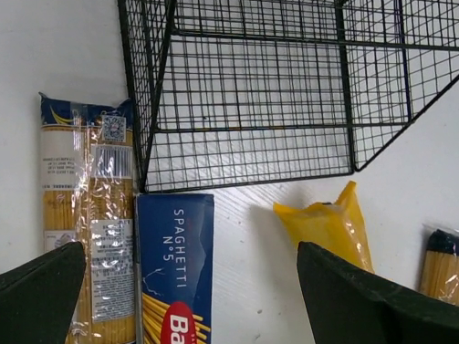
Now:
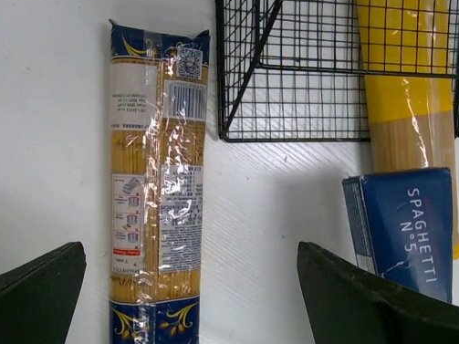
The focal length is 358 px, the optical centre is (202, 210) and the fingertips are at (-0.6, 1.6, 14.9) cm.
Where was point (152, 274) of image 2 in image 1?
[86, 324]
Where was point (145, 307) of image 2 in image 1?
out of view
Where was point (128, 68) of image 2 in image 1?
[56, 135]
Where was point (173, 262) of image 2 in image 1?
[107, 311]
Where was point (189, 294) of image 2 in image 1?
[124, 341]
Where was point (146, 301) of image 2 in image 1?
out of view
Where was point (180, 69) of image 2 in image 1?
[105, 134]
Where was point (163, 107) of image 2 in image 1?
[91, 168]
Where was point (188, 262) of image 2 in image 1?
[122, 310]
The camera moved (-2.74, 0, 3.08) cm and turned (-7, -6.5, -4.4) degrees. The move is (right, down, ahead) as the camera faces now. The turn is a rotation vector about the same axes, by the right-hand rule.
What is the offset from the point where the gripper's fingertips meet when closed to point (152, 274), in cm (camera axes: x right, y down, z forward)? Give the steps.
Same point in image 1: (86, 324)
Lens distortion: small
With the camera's turn undone = (86, 324) rotated by (7, 6.5, 4.4) degrees = (126, 268)
Parallax in x = 126 - 152 = -26 px
Pixels from centre = 126 - 202 = -76 px
Depth = (focal length * move right - pixels from centre * move ahead) / parallax = (358 * (-2.74) - (-76) * 3.08) / (-26) = (-980.92 - (-234.08)) / (-26) = -746.84 / (-26) = 28.7 cm
Right of the camera = (x - centre x) * depth / focal length = (152 - 202) * 28.7 / 358 = -4.0 cm
Down from the camera = (y - centre y) * depth / focal length = (274 - 210) * 28.7 / 358 = 5.1 cm
Offset = (right, down, depth) - fingertips = (-4.0, 5.1, 28.7) - (-0.6, 1.6, 14.9) = (-3.4, 3.5, 13.8) cm
Would closing now pinch that exact spot? no
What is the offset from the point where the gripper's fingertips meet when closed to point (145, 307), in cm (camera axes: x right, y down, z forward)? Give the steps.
Same point in image 1: out of view, so can't triangulate
Depth by eye ≈ 28.9 cm
Right of the camera = (x - centre x) * depth / focal length = (145 - 202) * 28.9 / 358 = -4.6 cm
Down from the camera = (y - centre y) * depth / focal length = (307 - 210) * 28.9 / 358 = 7.8 cm
Offset = (right, down, depth) - fingertips = (-4.6, 7.8, 28.9) - (-0.6, 1.6, 14.9) = (-4.0, 6.2, 14.0) cm
Would closing now pinch that exact spot? no
